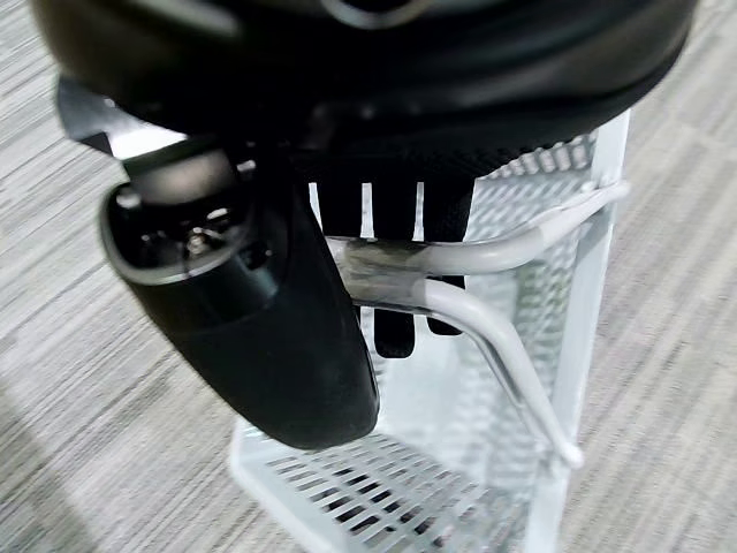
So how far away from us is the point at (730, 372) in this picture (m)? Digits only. 0.568
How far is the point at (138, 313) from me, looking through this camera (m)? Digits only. 0.737
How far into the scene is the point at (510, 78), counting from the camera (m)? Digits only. 0.045
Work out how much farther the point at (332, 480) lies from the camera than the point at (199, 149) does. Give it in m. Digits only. 0.248
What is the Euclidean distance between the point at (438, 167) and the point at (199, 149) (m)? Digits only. 0.048
